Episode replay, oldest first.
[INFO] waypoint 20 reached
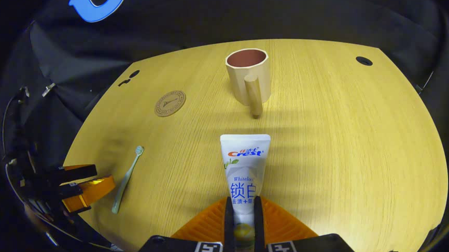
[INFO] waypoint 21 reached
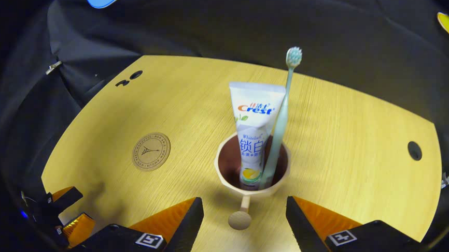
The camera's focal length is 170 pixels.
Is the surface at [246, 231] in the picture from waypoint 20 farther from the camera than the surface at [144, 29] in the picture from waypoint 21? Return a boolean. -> False
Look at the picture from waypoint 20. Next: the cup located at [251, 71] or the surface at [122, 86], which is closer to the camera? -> The cup located at [251, 71].
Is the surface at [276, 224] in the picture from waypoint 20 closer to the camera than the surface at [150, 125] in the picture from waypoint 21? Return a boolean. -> True
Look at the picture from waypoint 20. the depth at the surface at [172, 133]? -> 0.346 metres.
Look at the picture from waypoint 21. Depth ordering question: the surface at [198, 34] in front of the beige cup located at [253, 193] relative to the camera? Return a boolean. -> False
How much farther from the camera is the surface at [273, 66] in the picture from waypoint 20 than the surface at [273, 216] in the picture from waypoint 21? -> 0.201 metres.
